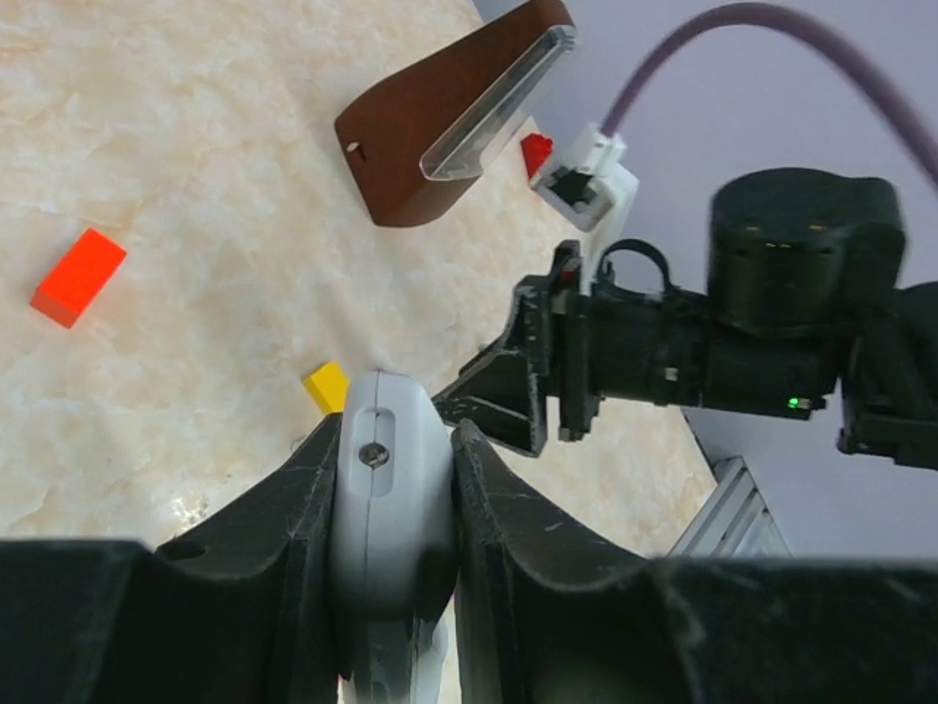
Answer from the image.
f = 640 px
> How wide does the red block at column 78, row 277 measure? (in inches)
1.0 in or so.
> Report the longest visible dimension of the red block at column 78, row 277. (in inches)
Around 2.1 in long.
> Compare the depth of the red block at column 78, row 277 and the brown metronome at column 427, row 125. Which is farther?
The brown metronome sits farther back.
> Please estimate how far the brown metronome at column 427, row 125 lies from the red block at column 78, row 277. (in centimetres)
roughly 27.4 cm
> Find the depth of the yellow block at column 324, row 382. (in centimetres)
Somewhere near 44.3 cm.
